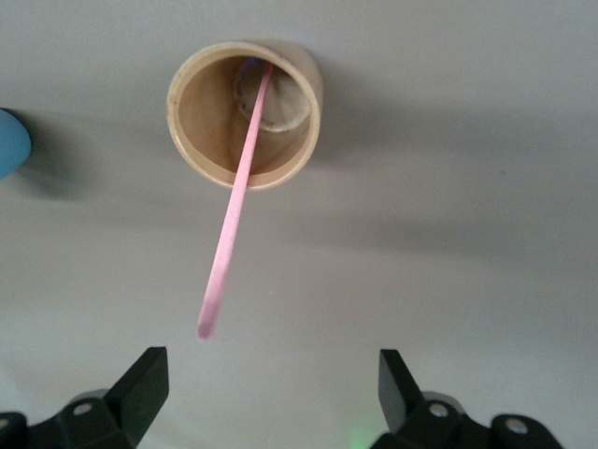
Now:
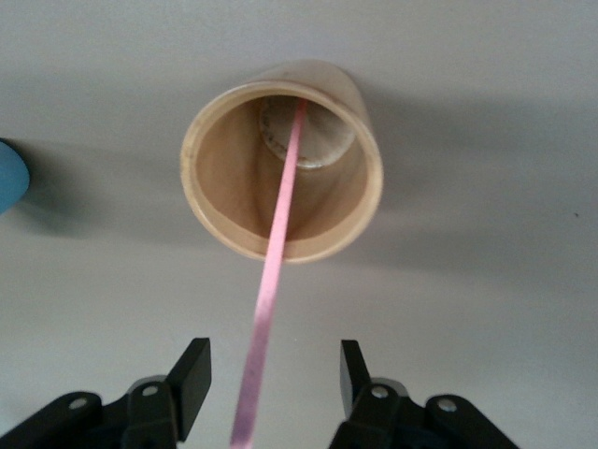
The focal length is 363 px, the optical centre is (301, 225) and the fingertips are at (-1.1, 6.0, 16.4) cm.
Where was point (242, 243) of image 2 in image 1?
[215, 175]
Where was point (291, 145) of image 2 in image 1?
[256, 103]
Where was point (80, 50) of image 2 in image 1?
[76, 31]
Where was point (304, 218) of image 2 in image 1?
[266, 162]
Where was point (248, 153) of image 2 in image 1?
[223, 115]
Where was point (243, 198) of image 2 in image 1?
[218, 146]
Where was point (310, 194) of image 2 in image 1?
[274, 148]
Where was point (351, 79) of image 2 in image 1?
[310, 55]
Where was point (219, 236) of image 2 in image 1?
[197, 168]
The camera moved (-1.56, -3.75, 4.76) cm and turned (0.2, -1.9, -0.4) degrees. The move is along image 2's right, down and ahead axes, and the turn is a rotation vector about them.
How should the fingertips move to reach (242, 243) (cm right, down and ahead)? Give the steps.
Match in image 1: (215, 175)
Lens distortion: small
With the camera's turn undone = (215, 175) rotated by (-0.2, 1.9, 0.4) degrees = (228, 176)
Disparity in y = 176 - 243 = -67 px
Pixels from centre = 176 - 225 = -49 px
Depth = (focal length * move down - pixels from centre * move ahead) / disparity = (363 * (-3.75) - (-49) * 4.76) / (-67) = (-1361.25 - (-233.24)) / (-67) = -1128.01 / (-67) = 16.8 cm
Right of the camera = (x - centre x) * depth / focal length = (242 - 301) * 16.8 / 363 = -2.7 cm
Down from the camera = (y - centre y) * depth / focal length = (243 - 225) * 16.8 / 363 = 0.8 cm
From the fingertips = (right, down, depth) - fingertips = (-2.7, 0.8, 16.8) - (-1.1, 6.0, 16.4) = (-1.6, -5.2, 0.4) cm
If I closed now, would that point be between the fingertips? no
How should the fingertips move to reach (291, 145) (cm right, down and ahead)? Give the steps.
Match in image 1: (256, 103)
Lens distortion: small
With the camera's turn undone = (256, 103) rotated by (-0.2, 1.9, 0.4) degrees = (269, 105)
Disparity in y = 105 - 145 = -40 px
Pixels from centre = 105 - 225 = -120 px
Depth = (focal length * move down - pixels from centre * move ahead) / disparity = (363 * (-3.75) - (-120) * 4.76) / (-40) = (-1361.25 - (-571.2)) / (-40) = -790.05 / (-40) = 19.8 cm
Right of the camera = (x - centre x) * depth / focal length = (291 - 301) * 19.8 / 363 = -0.5 cm
Down from the camera = (y - centre y) * depth / focal length = (145 - 225) * 19.8 / 363 = -4.4 cm
From the fingertips = (right, down, depth) - fingertips = (-0.5, -4.4, 19.8) - (-1.1, 6.0, 16.4) = (0.6, -10.4, 3.4) cm
If I closed now, would that point be between the fingertips? no
